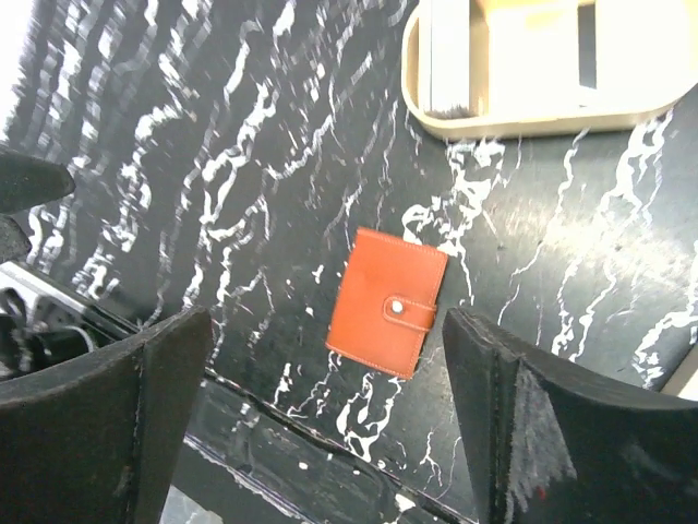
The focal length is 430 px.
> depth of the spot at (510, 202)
Roughly 12.8 inches.
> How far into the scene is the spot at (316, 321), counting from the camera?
Roughly 15.1 inches.
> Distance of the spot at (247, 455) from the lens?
Roughly 16.0 inches.
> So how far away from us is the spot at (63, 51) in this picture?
Roughly 20.6 inches.
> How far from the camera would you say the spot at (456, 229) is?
Roughly 13.4 inches.
